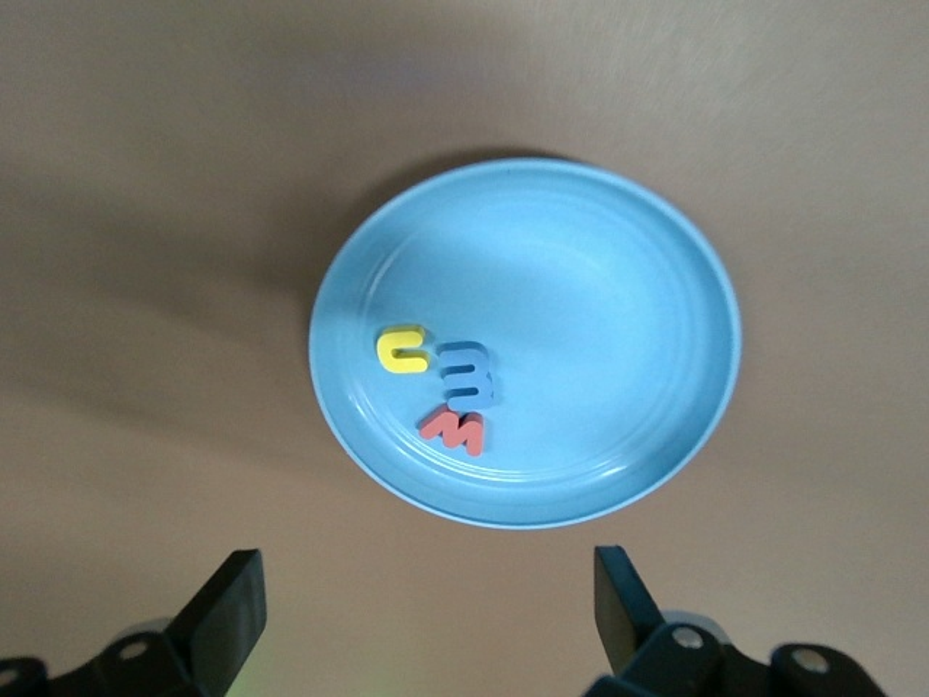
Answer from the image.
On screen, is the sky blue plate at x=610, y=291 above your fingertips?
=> yes
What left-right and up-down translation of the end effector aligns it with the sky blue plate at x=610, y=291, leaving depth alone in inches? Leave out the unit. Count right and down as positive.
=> +3.1, -3.0
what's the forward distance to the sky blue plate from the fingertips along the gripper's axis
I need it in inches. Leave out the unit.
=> 4.1
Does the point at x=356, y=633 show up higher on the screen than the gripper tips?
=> no
